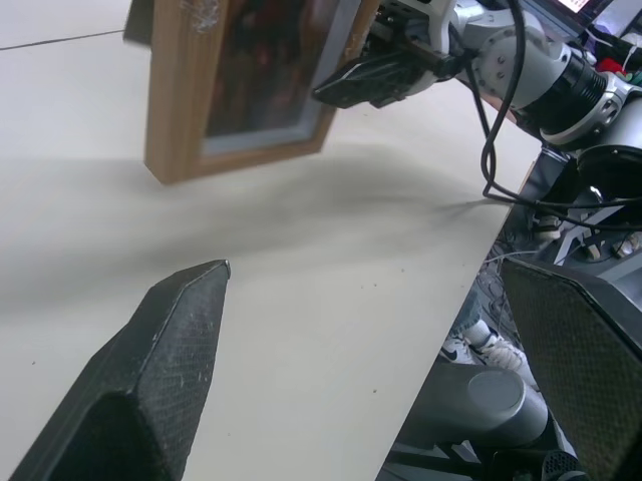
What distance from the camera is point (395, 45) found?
26.4cm

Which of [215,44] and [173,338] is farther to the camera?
[215,44]

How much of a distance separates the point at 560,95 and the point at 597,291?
30.6 cm

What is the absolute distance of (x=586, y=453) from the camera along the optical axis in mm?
68

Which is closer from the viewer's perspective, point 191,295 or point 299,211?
point 191,295

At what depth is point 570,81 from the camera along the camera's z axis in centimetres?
30.6

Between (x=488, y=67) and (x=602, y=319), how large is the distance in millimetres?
295

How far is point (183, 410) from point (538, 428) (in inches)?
17.12

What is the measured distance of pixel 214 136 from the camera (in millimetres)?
228

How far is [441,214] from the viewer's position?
1.256 ft

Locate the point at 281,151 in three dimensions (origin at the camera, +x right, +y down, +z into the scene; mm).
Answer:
(-27, -62, 271)

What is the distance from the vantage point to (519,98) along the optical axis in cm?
32.2

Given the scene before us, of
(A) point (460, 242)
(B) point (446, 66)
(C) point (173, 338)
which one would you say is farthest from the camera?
(A) point (460, 242)

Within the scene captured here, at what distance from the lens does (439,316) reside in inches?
12.25

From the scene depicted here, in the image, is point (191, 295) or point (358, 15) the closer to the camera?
point (191, 295)

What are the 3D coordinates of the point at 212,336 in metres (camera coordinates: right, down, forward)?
(-0.024, 0.021, 0.089)

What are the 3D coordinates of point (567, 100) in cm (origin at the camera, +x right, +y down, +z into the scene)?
(19.8, -11.4, 31.3)

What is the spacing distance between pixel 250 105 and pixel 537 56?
22.7 cm

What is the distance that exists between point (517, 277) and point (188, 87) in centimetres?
17.2

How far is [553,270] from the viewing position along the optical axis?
81mm

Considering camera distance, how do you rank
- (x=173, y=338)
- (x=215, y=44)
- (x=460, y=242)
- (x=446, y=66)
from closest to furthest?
(x=173, y=338) < (x=215, y=44) < (x=446, y=66) < (x=460, y=242)

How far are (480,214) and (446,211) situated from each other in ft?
0.145

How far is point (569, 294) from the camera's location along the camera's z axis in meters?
0.074
